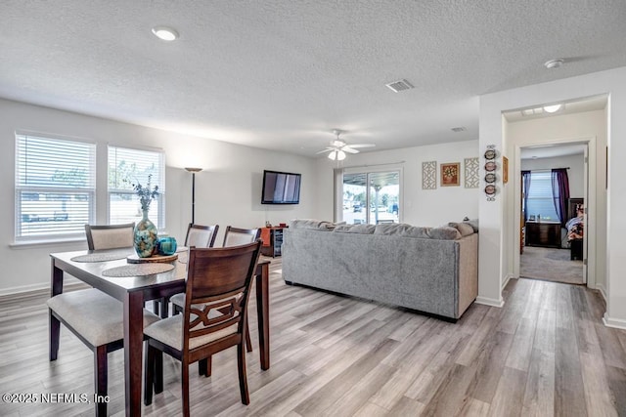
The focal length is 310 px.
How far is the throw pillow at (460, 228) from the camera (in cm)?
327.5
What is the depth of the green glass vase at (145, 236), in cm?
214.3
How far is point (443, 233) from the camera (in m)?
3.045
